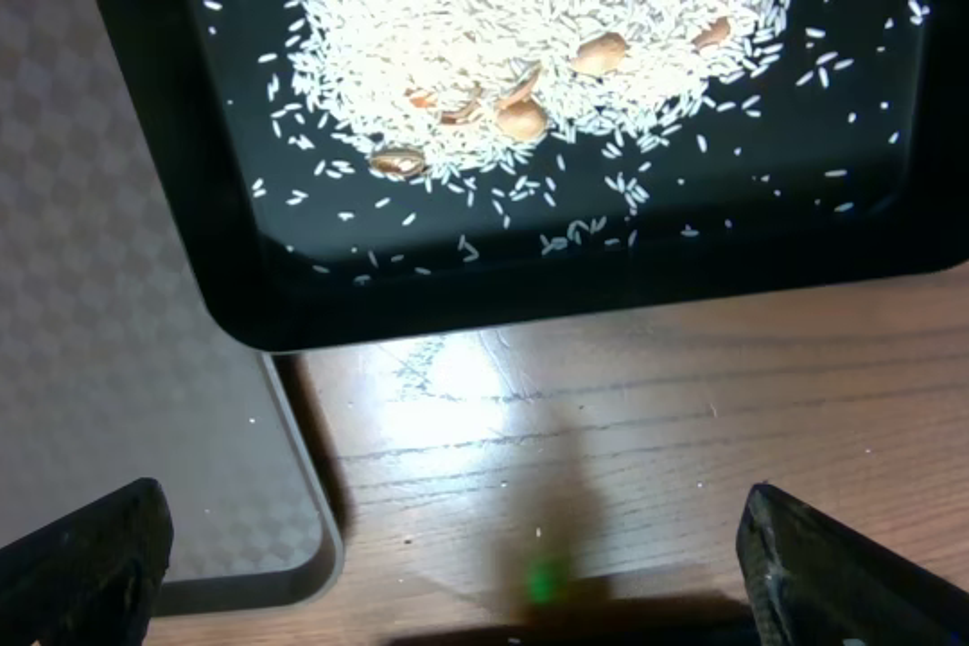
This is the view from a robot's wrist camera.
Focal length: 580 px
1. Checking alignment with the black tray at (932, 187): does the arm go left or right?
right
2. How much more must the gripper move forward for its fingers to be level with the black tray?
0.133 m
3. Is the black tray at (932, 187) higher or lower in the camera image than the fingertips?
higher
